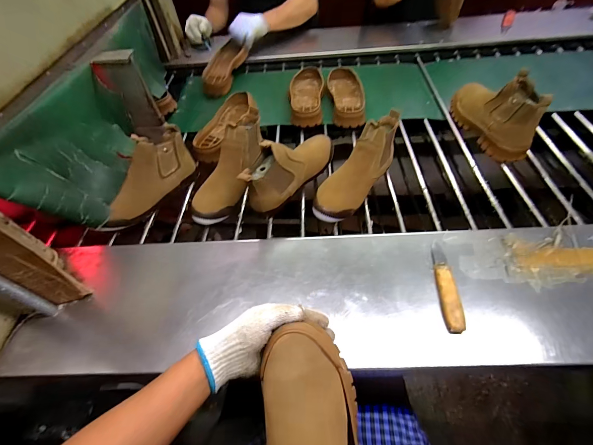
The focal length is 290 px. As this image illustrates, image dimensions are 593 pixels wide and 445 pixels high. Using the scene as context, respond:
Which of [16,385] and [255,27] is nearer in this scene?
[16,385]

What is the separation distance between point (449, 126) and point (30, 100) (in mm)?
990

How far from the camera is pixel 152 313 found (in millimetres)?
602

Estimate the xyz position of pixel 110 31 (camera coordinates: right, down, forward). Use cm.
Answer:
(-49.7, -51.0, 76.9)

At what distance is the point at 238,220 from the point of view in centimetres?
64.9

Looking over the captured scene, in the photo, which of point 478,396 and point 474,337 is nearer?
point 474,337

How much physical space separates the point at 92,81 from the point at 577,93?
1.263m

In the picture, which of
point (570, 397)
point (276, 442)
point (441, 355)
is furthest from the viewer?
point (570, 397)

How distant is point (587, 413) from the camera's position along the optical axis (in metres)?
0.895

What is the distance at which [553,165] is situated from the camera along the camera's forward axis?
0.725m

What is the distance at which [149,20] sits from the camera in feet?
3.218

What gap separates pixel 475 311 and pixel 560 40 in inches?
48.72

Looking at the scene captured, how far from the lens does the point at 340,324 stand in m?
0.457

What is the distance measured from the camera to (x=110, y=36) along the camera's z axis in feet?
2.511

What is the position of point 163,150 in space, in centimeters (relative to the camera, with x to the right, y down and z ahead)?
(-29.9, -16.2, 64.8)

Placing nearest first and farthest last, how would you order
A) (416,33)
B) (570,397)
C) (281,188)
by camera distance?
(281,188), (570,397), (416,33)

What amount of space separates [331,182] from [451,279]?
29.1 cm

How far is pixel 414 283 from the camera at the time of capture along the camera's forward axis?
495 millimetres

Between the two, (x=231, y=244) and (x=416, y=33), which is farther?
(x=416, y=33)

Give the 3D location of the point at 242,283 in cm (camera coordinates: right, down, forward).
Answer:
(-9.8, 10.9, 52.0)

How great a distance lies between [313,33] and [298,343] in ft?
4.864

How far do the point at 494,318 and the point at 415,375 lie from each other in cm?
73.2

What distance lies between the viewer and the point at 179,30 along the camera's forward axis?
113.7 centimetres
